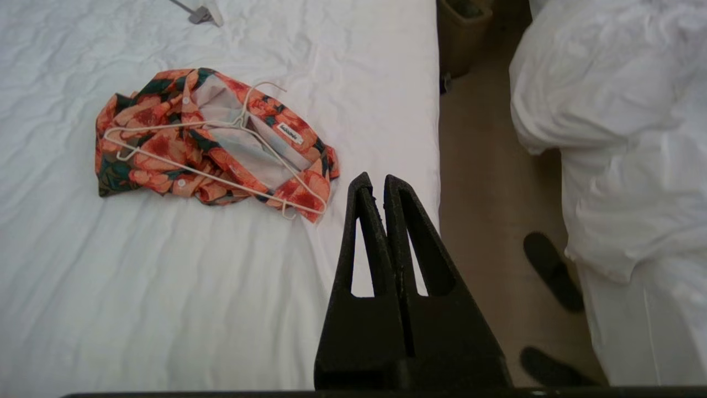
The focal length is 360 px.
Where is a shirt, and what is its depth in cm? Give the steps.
Pixel: (161, 148)
Opposite edges: (95, 125), (336, 155)
Apparent span = √((336 - 95)² + (155 - 125)²) = 243 px
Real span ≈ 42.5 cm
Depth = focal length · real span / apparent span = 360 · 42.5 / 243 = 63.0 cm
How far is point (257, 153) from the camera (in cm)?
58.7
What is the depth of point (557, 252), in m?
1.21
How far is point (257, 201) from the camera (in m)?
0.60
